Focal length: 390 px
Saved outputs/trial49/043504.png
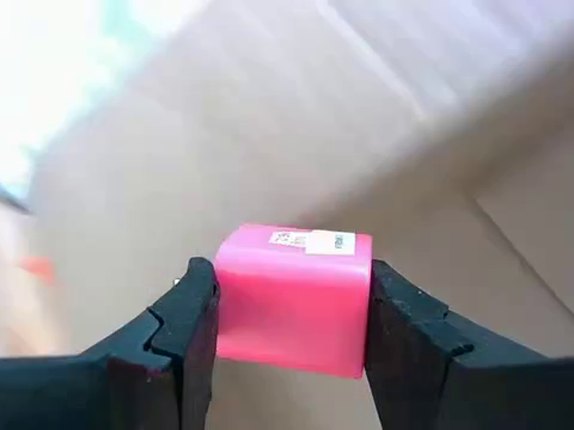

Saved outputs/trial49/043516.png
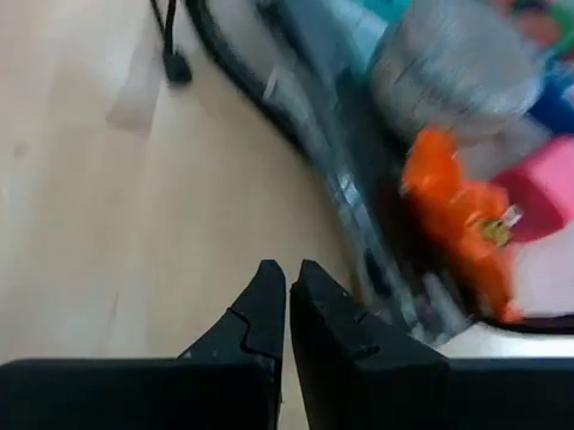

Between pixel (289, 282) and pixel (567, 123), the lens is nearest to pixel (289, 282).
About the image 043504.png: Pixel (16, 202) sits 371 mm from the camera.
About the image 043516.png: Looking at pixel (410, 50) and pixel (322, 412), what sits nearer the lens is pixel (322, 412).
